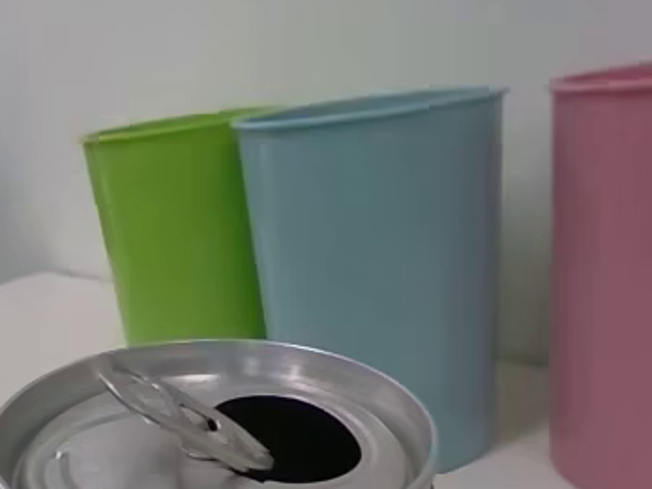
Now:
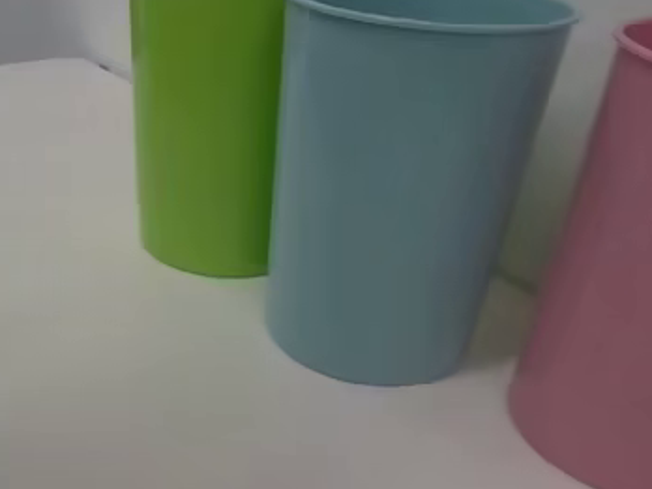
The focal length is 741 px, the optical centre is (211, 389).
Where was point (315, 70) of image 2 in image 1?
[281, 182]
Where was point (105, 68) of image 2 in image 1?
[73, 275]
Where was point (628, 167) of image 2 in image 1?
[601, 191]
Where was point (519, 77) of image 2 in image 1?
[472, 145]
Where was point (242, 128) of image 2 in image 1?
[220, 267]
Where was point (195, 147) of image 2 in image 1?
[179, 294]
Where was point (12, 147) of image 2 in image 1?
out of view
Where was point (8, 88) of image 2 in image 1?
out of view
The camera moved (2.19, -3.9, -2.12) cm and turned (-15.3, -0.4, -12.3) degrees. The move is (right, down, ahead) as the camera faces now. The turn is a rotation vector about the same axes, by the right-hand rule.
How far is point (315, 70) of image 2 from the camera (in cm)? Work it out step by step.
Match in image 1: (281, 182)
Lens distortion: small
Corrected for the turn = (281, 182) rotated by (15.3, 0.4, 12.3) degrees = (365, -29)
Disparity in y = -29 − 70 = -99 px
Pixels from centre = -29 − 389 = -418 px
Depth = (focal length × move down − pixels from centre × move ahead) ÷ disparity = (741 × (-3.9) − (-418) × (-2.12)) ÷ (-99) = (-2889.9 − 886.16) ÷ (-99) = -3776.06 ÷ (-99) = 38.1 cm
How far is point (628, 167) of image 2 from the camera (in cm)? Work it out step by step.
Match in image 1: (601, 191)
Lens distortion: too large to triangulate
Estimated depth ≈ 34.1 cm
